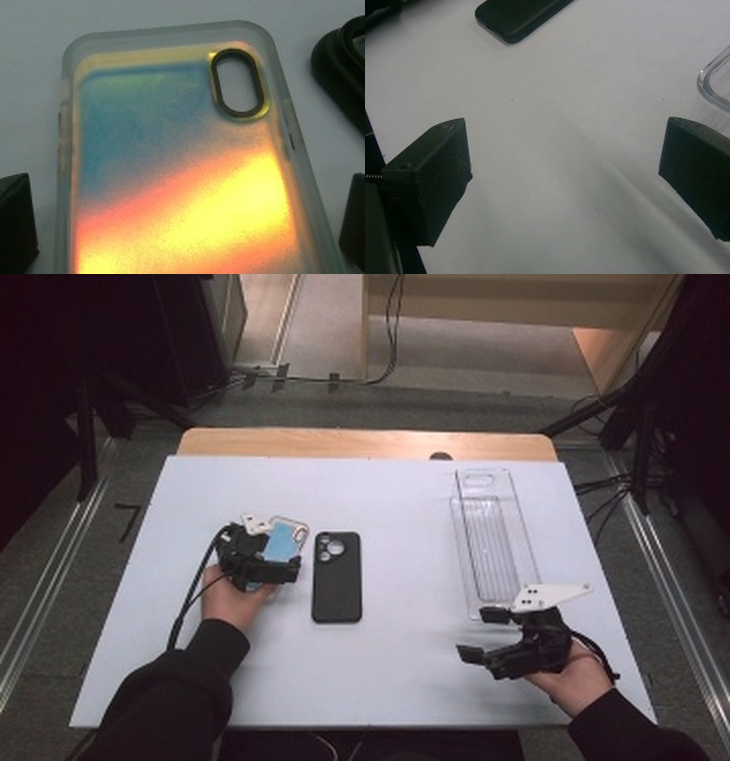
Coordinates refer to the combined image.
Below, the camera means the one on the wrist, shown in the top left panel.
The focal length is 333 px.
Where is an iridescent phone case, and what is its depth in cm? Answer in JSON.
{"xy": [188, 213], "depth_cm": 10.1}
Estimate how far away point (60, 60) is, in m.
0.128
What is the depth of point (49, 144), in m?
0.112
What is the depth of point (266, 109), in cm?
11.6
